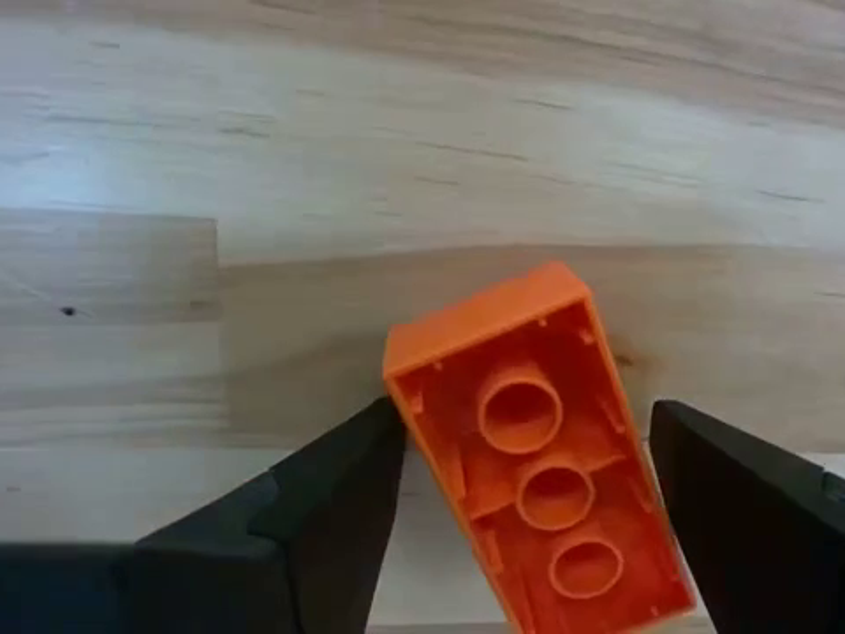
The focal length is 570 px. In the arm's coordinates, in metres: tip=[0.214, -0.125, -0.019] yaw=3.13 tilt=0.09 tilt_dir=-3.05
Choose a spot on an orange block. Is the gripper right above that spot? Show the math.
Orange block: pixel (497, 368)
Spot straight below the gripper: (529, 421)
Offset right in the image ~ -0.008 m
Offset up in the image ~ 0.020 m
Image right, in the arm's axes = (cos(yaw), sin(yaw)) = (cos(3.13), sin(3.13)) = (-1.000, 0.012)
Image up, in the arm's axes = (-sin(yaw), cos(yaw)) = (-0.012, -1.000)
Move = offset right * image right + offset up * image up = -0.008 * (-1.000, 0.012) + 0.020 * (-0.012, -1.000) = (0.008, -0.020) m
New position = tip + move = (0.214, -0.125) + (0.008, -0.020) = (0.222, -0.145) m
Distance to move = sqrt(0.008**2 + (-0.020)**2) = 0.022 m
Lined up (within 0.02 m)? 0.022 >= 0.02, so no
